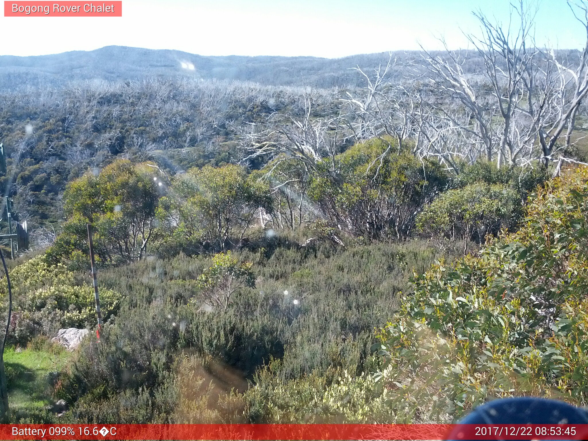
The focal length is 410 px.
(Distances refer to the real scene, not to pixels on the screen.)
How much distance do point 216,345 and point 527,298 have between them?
2937 millimetres

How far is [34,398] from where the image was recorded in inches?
147

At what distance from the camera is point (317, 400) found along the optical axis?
10.5 ft

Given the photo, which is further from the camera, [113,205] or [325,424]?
[113,205]

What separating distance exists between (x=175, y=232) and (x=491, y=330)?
27.1 ft

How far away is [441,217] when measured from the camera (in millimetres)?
8258

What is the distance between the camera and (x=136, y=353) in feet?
13.3

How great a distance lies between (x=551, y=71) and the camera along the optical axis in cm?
1192

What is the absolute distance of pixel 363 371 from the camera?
3992mm

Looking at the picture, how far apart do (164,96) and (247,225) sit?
3904 cm

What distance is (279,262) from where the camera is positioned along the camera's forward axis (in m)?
8.80

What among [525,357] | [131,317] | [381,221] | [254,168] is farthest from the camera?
[254,168]

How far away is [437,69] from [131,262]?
362 inches

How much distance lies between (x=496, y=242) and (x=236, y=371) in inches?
108

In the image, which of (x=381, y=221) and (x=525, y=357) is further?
(x=381, y=221)

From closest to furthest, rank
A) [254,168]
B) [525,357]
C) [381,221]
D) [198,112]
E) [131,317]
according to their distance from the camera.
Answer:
[525,357]
[131,317]
[381,221]
[254,168]
[198,112]

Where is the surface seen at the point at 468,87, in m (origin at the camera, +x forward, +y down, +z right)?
(10.92, -3.56, 4.65)

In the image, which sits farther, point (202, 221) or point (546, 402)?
point (202, 221)

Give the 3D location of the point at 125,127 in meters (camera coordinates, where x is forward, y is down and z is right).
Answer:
(38.38, -8.72, -15.81)

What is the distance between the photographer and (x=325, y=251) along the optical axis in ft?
31.5

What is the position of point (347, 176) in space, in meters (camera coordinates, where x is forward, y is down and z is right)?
(10.24, -1.11, 1.33)

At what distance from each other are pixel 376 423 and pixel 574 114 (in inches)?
409

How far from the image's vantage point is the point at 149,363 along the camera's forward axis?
13.1ft
